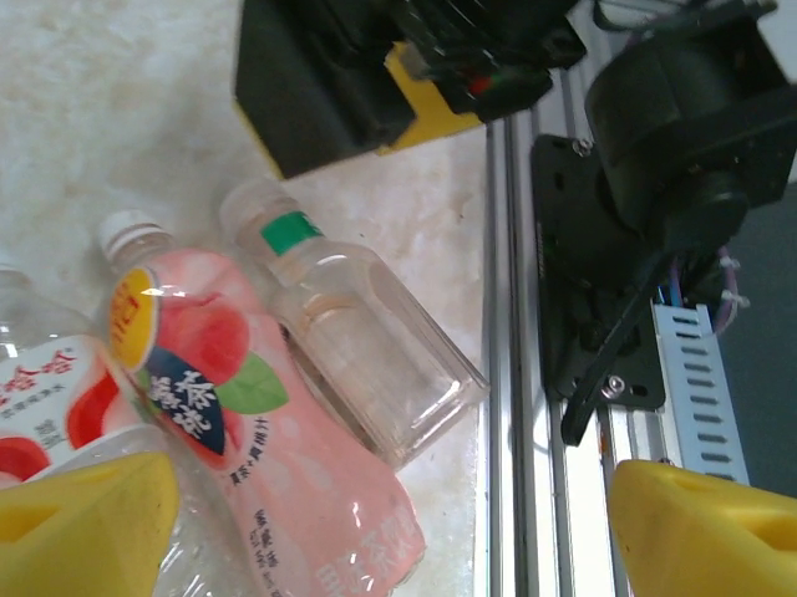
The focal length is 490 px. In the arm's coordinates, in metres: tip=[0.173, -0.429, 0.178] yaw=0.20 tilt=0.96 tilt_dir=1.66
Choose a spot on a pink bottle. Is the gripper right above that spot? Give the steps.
Pink bottle: at (328, 525)
Where the gripper would land: (351, 520)
Offset right in the picture ≈ -0.009 m
Offset up in the picture ≈ -0.002 m
Picture right, in the arm's axes = (cos(yaw), sin(yaw)) = (cos(0.20), sin(0.20)) = (0.980, 0.199)
Picture up, in the arm's axes = (-sin(yaw), cos(yaw)) = (-0.199, 0.980)
Move = offset right · picture right + offset up · picture up = -0.009 · (0.980, 0.199) + (-0.002) · (-0.199, 0.980) = (-0.008, -0.004) m
Goal = tip + move = (0.173, -0.429) + (-0.008, -0.004) = (0.165, -0.433) m
Distance to move = √((-0.008)² + (-0.004)²) = 0.009 m
Lined up (within 0.02 m)? 0.009 < 0.02, so yes
